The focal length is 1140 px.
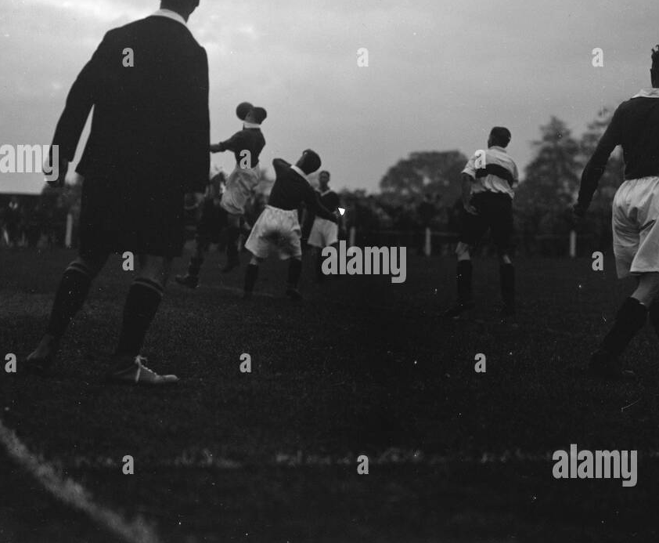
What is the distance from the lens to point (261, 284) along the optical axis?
479 inches

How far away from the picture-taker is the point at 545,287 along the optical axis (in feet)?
32.2

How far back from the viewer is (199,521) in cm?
446

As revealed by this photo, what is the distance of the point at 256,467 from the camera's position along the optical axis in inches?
193

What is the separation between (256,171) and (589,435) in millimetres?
7087

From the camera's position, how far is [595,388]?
19.9ft

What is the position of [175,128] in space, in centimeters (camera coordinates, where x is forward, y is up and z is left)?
(579, 72, 77)

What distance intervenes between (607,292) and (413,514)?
3689 mm

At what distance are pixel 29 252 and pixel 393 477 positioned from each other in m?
3.38

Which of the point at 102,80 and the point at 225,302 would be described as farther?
the point at 225,302

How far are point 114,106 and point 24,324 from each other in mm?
1290

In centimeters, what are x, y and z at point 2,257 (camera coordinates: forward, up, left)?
(692, 8, 196)

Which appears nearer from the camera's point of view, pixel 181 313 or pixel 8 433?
pixel 8 433

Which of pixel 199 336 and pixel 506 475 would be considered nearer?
pixel 506 475

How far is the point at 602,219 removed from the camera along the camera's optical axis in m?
12.4

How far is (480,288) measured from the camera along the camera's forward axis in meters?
8.69

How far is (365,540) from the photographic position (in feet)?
14.6

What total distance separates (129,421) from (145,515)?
0.82m

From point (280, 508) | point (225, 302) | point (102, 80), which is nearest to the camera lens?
point (280, 508)

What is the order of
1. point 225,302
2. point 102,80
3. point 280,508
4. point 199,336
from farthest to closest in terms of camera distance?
1. point 225,302
2. point 199,336
3. point 102,80
4. point 280,508

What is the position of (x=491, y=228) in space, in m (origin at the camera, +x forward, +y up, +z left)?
(9.12, 0.34, -1.29)

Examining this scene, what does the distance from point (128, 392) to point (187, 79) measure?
5.20 ft

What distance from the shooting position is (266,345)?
7.08 meters
